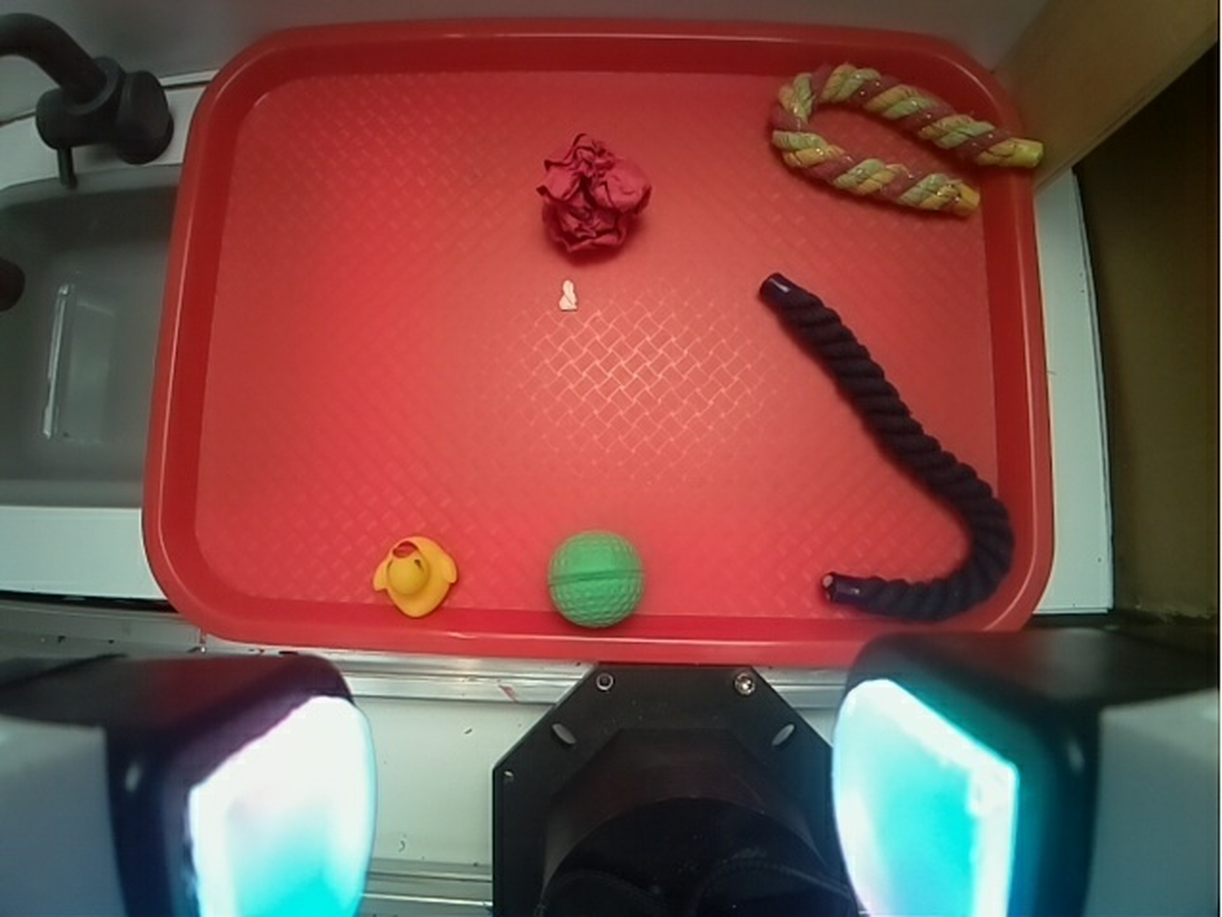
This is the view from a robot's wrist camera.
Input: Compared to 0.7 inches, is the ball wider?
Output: yes
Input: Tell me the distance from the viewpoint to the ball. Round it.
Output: 10 inches
